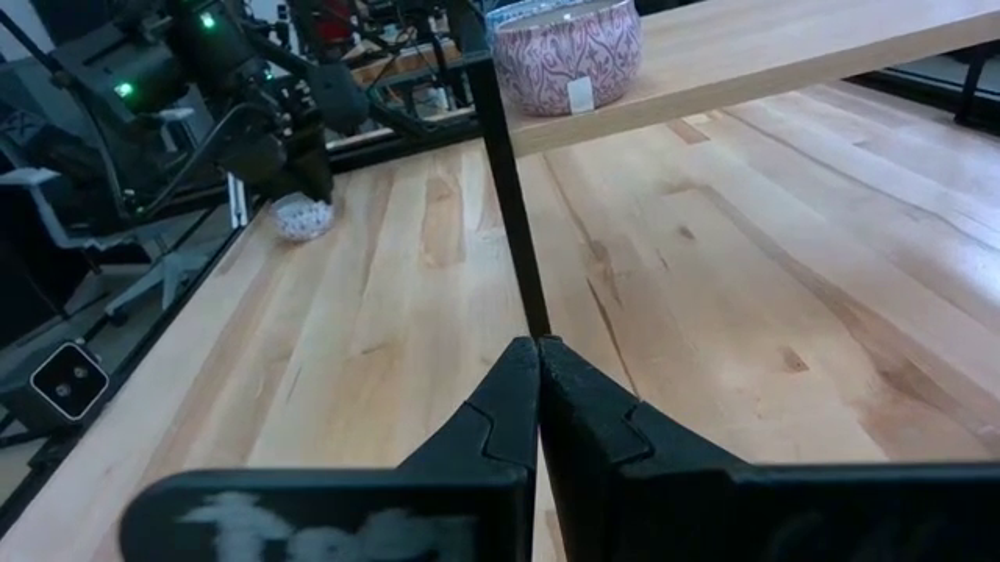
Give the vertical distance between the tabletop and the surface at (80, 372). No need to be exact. 3 centimetres
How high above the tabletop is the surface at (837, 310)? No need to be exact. 0 centimetres
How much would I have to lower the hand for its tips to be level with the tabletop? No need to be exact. 14 centimetres
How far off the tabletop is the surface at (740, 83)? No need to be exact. 14 centimetres
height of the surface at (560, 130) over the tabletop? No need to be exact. 14 centimetres
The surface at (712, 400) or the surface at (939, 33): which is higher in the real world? The surface at (939, 33)
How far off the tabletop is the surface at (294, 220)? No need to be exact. 2 centimetres
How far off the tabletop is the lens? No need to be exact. 21 centimetres
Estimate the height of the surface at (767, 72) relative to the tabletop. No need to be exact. 14 centimetres
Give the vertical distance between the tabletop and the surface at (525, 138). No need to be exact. 14 centimetres
